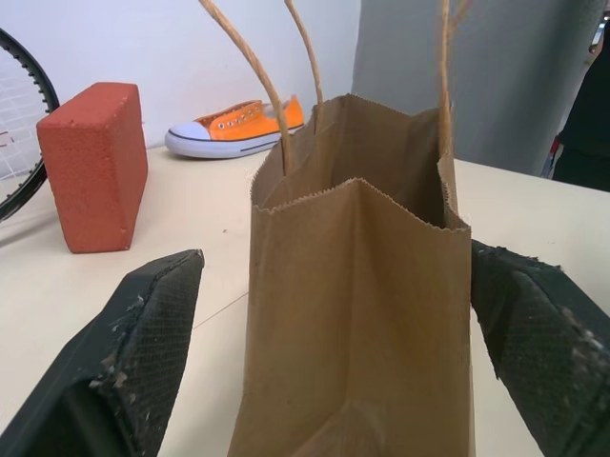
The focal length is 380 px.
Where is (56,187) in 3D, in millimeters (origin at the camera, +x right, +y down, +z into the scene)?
(-196, -34, 295)

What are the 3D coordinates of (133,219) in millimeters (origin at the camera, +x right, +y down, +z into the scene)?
(-167, -11, 367)

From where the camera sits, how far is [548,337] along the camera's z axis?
0.07 meters

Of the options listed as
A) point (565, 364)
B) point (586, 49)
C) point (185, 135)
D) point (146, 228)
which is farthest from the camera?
point (586, 49)

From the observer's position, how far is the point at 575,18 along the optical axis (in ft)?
2.62

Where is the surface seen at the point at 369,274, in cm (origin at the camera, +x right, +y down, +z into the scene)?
(2.0, 1.4, 11.6)

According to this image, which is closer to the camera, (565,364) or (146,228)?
(565,364)

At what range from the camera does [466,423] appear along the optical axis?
0.10 metres

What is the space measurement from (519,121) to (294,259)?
991 millimetres

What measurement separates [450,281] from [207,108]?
2.027 ft

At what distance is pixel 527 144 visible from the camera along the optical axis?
0.94 m

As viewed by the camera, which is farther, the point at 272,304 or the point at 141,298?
the point at 272,304

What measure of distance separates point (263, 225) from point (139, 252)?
278mm

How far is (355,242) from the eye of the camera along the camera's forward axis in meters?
0.12

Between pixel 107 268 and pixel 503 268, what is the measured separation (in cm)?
31.6

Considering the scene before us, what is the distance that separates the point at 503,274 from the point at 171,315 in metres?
0.07

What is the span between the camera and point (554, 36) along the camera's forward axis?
812mm

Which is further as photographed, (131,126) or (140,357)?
(131,126)

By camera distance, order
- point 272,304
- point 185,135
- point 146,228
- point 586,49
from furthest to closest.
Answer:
point 586,49
point 185,135
point 146,228
point 272,304

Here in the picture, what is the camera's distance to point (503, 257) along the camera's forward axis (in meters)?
0.08

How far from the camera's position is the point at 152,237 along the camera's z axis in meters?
0.36

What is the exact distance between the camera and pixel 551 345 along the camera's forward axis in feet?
0.21

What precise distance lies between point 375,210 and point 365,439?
0.09m
